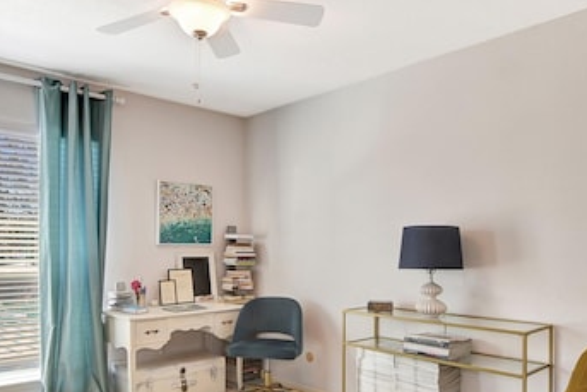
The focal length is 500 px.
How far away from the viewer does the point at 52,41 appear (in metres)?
3.16

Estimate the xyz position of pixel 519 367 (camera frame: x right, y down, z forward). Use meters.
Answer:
(1.29, 0.98, 2.79)

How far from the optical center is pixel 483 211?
121 inches

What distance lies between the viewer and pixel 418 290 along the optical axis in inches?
133

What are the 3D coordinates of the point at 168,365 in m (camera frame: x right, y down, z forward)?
(-0.99, 1.35, 3.89)

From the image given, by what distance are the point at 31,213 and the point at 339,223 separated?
231 centimetres

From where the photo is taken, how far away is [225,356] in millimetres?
4265

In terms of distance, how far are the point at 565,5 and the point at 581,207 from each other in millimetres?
1041

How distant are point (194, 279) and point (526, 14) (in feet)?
10.4

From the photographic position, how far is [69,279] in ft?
11.8

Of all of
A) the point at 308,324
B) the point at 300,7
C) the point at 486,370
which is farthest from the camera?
the point at 308,324

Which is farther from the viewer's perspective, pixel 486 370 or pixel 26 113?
pixel 26 113

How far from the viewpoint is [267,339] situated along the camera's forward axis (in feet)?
13.0

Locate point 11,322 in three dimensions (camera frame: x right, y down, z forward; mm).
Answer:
(-2043, 924, 3573)

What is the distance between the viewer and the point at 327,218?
13.3 feet

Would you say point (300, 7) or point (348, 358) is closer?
point (300, 7)

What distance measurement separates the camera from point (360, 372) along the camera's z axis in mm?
3388

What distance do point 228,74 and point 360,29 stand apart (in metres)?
1.14

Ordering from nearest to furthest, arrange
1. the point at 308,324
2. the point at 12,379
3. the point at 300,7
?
the point at 300,7
the point at 12,379
the point at 308,324

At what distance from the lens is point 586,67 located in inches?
106

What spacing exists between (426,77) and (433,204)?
2.78 feet

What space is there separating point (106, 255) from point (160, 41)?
1.78 meters

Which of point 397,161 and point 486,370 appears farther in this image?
point 397,161
